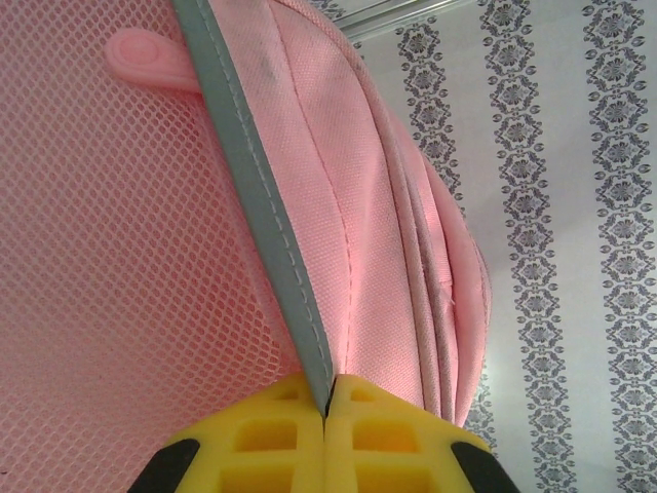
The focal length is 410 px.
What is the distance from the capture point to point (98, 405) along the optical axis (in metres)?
0.095

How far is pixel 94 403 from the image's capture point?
9.5 centimetres

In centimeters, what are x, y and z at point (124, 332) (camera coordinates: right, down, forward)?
(-4.8, 2.0, 9.8)

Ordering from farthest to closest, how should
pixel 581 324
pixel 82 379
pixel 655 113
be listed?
pixel 581 324 → pixel 655 113 → pixel 82 379

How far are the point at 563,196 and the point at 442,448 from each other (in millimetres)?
706

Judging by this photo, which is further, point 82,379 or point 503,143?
point 503,143

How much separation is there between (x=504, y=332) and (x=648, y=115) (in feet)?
1.340

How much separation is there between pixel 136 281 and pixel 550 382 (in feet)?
2.707

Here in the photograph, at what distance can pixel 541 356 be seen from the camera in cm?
73.1

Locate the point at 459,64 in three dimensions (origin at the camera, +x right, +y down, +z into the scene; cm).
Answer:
(22.7, -30.6, 66.2)

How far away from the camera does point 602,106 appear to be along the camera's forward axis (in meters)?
0.596

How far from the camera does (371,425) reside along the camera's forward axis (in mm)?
70

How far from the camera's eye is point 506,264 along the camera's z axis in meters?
0.714

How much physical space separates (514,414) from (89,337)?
33.99 inches

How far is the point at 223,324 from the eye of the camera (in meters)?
0.101

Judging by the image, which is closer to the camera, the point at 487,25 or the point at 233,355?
the point at 233,355

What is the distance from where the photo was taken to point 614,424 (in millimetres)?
713
